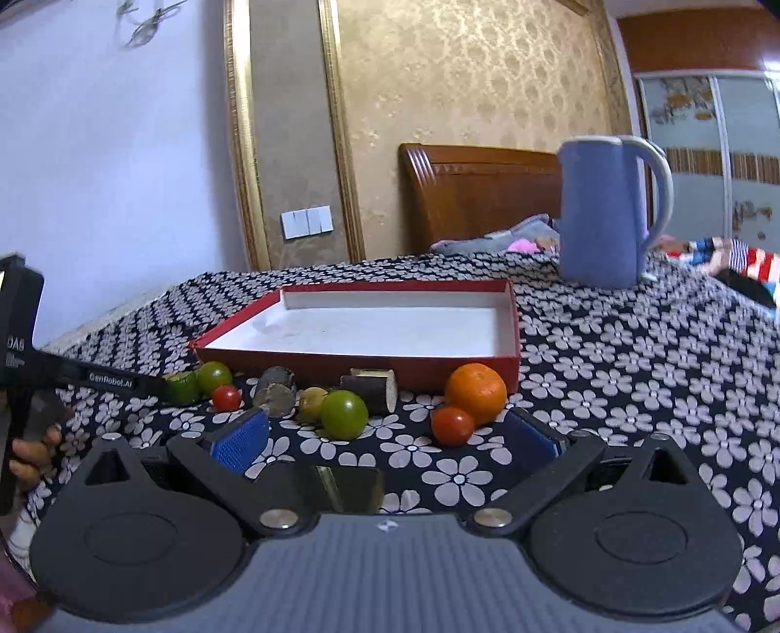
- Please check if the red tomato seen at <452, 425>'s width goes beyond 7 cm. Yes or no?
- no
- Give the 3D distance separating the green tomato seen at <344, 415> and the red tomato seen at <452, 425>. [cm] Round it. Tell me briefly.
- About 7 cm.
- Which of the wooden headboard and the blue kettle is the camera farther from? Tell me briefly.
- My answer is the wooden headboard.
